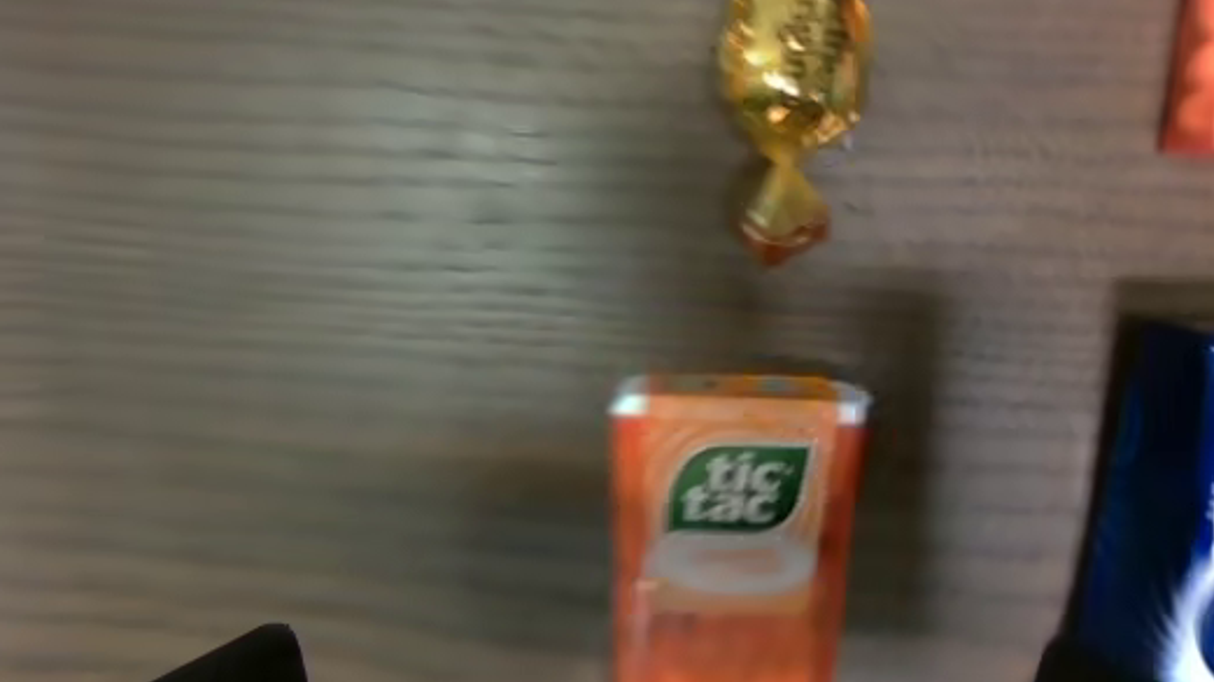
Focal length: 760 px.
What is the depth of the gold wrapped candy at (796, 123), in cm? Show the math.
True size ≈ 1.7 cm
Endpoints: (735, 123), (856, 123)
Size in the image = 856 − 735 = 121 px
Depth = focal length × true size / size in the image = 760 × 1.7 / 121 = 10.7 cm
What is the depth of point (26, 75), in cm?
11.5
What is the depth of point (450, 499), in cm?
13.0
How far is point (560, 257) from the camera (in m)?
0.12
